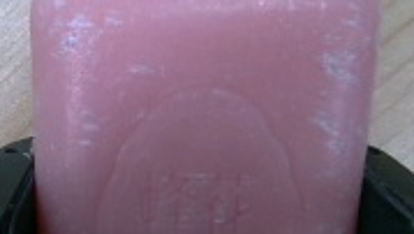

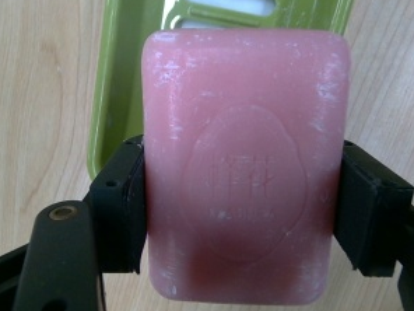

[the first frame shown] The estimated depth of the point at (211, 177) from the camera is 7.3 cm.
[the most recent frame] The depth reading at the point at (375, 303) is 18.1 cm.
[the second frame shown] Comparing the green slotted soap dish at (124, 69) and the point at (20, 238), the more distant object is the point at (20, 238).
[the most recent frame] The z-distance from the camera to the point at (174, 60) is 7.1 cm.
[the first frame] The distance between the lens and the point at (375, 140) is 10.9 cm.
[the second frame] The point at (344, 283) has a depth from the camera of 17.9 cm.
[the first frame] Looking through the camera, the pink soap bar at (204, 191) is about 7.3 cm away.
